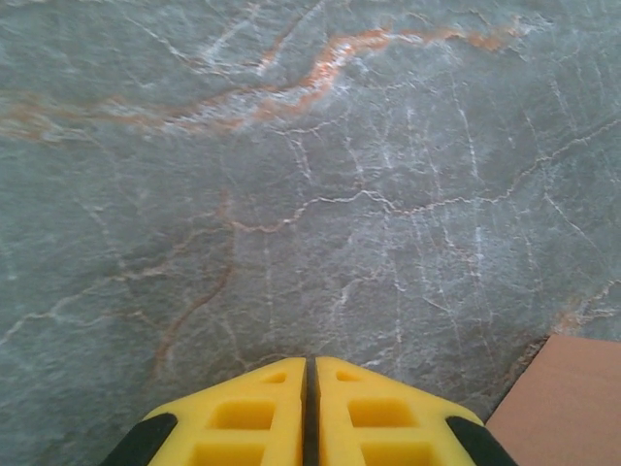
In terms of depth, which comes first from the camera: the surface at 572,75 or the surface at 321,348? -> the surface at 321,348
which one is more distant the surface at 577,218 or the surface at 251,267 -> the surface at 577,218
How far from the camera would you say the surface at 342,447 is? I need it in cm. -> approx. 5.6 centimetres
